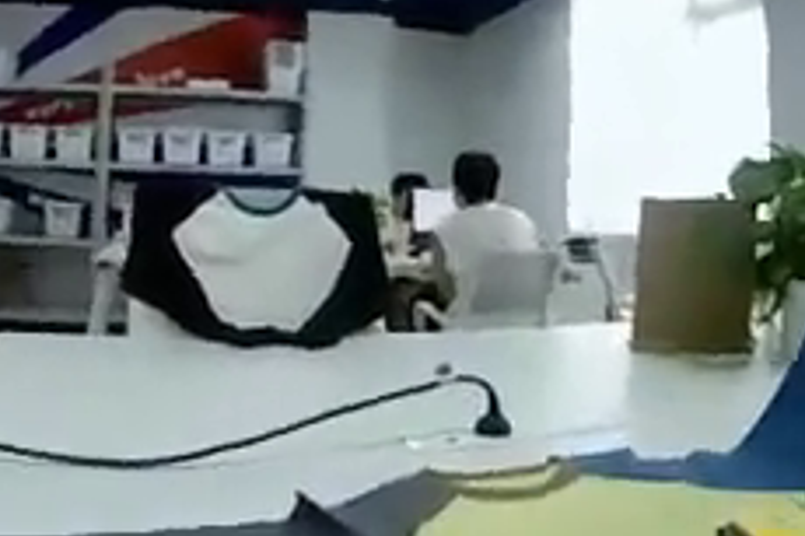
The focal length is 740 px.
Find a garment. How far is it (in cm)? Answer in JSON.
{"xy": [246, 271], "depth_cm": 127.1}
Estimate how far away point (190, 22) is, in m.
5.461
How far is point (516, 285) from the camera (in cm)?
296.1
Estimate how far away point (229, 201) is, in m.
1.343
